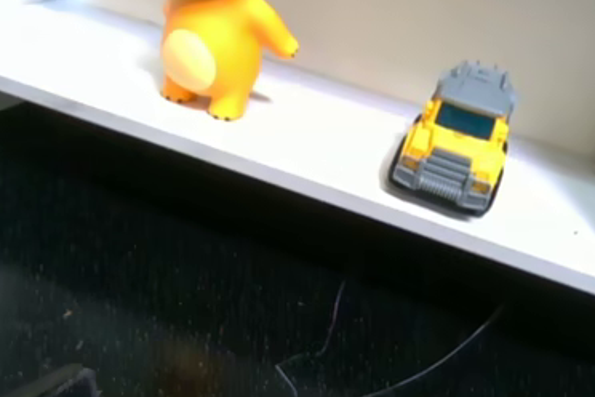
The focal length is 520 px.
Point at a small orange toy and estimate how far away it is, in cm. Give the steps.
Pixel: (224, 23)
Opposite edges: (163, 38), (293, 38)
Size in the image = 293 - 163 = 130 px
Physical size: about 8.1 cm
Depth = focal length * physical size / size in the image = 520 * 8.1 / 130 = 32.4 cm
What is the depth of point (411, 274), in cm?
41.2
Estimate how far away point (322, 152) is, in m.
0.337
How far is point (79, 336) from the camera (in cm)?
29.4
